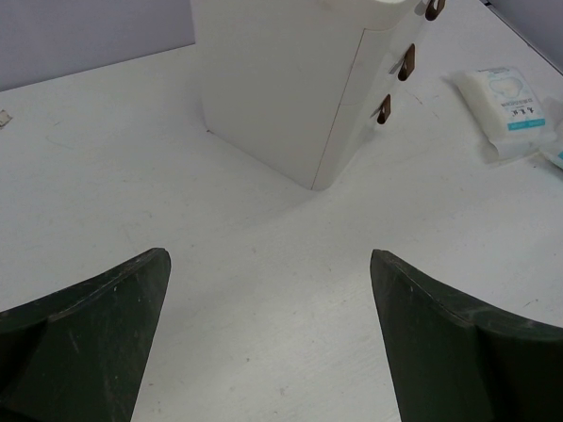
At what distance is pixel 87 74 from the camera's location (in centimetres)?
52.5

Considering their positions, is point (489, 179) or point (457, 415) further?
point (489, 179)

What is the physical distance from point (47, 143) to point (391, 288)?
0.492 m

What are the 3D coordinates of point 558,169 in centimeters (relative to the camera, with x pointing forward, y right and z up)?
(52.2, 39.5, 6.0)

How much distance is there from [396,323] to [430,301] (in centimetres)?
3.0

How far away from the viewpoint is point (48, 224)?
415mm

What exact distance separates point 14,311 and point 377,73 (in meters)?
0.307

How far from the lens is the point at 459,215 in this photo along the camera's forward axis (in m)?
0.471

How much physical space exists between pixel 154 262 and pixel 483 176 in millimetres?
496

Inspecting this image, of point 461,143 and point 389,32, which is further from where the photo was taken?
point 461,143

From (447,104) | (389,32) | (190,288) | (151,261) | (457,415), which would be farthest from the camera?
(447,104)

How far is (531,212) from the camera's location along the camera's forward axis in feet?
1.583

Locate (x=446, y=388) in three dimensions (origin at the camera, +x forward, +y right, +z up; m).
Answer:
(0.081, 0.037, -0.040)

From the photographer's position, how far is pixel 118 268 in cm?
11.6

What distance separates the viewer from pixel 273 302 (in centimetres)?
39.7

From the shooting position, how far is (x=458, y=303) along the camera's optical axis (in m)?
0.089

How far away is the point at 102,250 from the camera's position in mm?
407

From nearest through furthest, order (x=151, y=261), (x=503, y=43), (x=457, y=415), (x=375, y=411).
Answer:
(x=457, y=415)
(x=151, y=261)
(x=375, y=411)
(x=503, y=43)

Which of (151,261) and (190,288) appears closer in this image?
(151,261)

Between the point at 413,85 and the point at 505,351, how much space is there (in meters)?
0.584

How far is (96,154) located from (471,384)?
488 millimetres

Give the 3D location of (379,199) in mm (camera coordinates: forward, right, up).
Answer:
(471, 125, 15)

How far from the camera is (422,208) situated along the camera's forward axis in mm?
471
